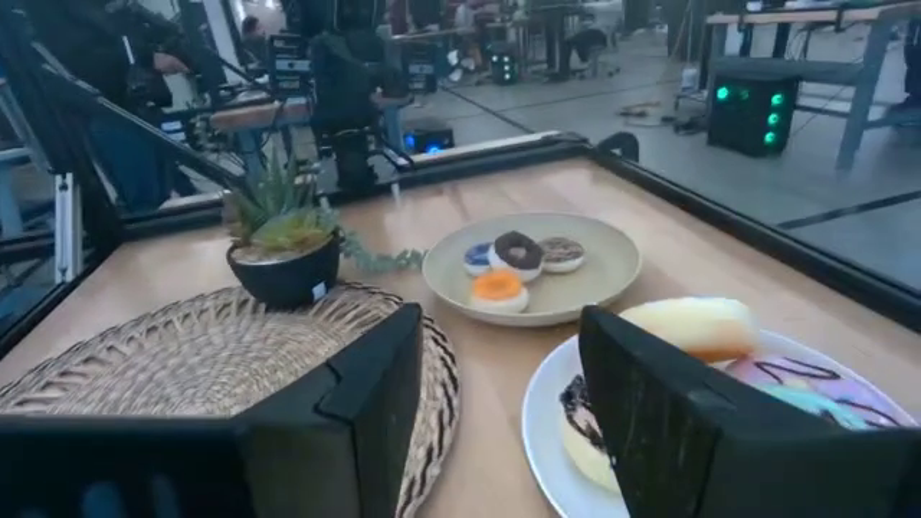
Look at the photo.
- Before I do anything, I need to know how wide the mini brown-iced donut located at 515,253 is. Round it. Tell me briefly.
- Best guess: 5 centimetres.
- distance from camera to the plate located at 564,292? Round it. Tell me briefly.
- About 41 centimetres.
- distance from camera to the mini brown-iced donut located at 515,253? Round it. Tell me briefly.
- 43 centimetres or so.
